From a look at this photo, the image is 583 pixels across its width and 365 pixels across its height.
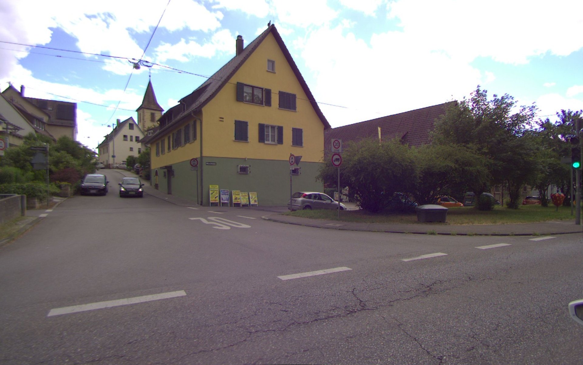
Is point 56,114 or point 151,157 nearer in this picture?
point 151,157

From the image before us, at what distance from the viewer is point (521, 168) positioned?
17679mm

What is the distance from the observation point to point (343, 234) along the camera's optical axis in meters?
9.42

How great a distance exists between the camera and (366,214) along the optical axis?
14.3 metres

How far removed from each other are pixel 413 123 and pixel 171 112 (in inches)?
1092

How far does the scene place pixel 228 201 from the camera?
862 inches

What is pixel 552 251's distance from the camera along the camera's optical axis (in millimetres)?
7398

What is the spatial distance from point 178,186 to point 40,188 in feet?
32.5

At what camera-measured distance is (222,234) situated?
907 centimetres

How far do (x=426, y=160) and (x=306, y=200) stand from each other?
7295 mm

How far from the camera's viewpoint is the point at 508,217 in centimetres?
1384

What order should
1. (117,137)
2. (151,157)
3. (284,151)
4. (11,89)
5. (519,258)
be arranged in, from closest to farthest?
(519,258), (284,151), (151,157), (11,89), (117,137)

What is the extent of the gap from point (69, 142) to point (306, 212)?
92.4ft

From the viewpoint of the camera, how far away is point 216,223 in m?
11.7

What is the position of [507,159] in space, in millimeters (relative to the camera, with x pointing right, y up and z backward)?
(12621, 1409, -17655)

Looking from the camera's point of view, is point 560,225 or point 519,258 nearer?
point 519,258

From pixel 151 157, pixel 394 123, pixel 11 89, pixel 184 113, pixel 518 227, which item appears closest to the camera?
pixel 518 227

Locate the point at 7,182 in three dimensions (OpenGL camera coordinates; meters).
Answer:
(-15.12, 0.13, -15.79)

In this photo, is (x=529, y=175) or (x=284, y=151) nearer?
(x=529, y=175)

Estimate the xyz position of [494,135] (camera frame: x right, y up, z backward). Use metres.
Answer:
(13.93, 3.31, -20.78)

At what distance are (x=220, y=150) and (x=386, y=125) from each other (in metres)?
26.3

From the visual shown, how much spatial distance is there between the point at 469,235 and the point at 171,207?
15612 millimetres

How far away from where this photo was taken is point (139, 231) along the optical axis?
9382 millimetres
